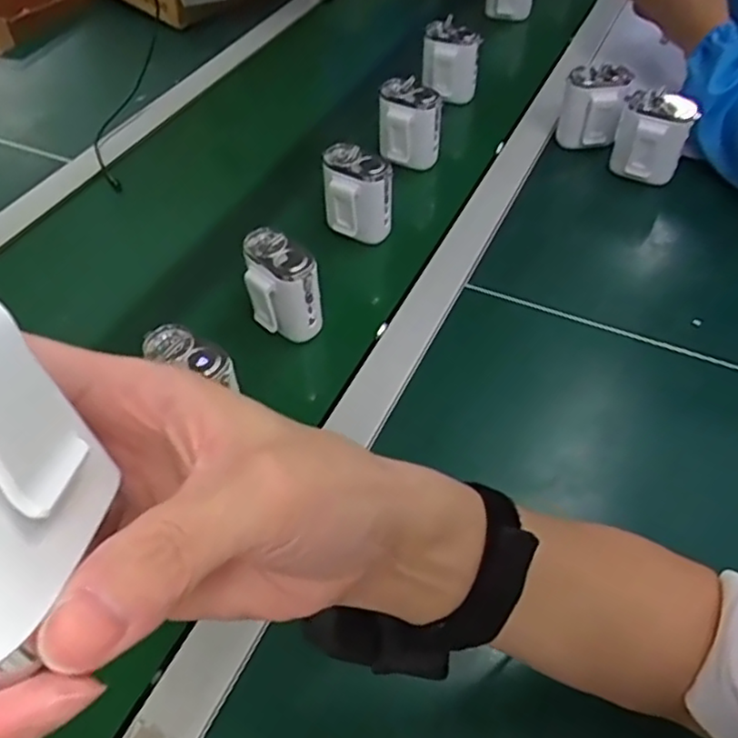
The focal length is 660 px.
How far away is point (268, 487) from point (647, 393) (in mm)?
513

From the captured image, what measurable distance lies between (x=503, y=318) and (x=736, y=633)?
0.369 m

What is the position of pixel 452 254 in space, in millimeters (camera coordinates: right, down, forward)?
(105, -146, 838)

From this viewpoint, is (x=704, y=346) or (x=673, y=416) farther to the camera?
(x=704, y=346)

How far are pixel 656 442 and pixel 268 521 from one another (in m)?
0.543

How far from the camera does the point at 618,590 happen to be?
0.287 meters

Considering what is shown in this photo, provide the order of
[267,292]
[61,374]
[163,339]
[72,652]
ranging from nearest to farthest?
[72,652] → [61,374] → [163,339] → [267,292]

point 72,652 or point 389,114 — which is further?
point 389,114

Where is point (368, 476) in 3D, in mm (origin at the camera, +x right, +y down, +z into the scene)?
(0, 33, 202)

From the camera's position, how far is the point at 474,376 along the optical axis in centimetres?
66.8

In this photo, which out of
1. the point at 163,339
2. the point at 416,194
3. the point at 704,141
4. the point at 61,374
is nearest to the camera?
the point at 61,374

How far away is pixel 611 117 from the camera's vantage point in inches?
27.72

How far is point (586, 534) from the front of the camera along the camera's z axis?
0.307m

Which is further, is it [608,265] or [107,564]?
[608,265]

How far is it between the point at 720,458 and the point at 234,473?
0.571 m

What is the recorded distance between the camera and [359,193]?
0.623 meters

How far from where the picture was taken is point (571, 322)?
0.597 metres

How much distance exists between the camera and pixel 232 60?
0.902 metres

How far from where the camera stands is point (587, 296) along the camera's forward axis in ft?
2.437

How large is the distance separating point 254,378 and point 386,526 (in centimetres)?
41.2

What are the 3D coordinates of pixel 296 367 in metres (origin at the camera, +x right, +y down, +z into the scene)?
(-0.067, -0.001, 0.611)

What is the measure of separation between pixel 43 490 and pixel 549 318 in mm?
525

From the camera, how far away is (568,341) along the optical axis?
0.605 meters
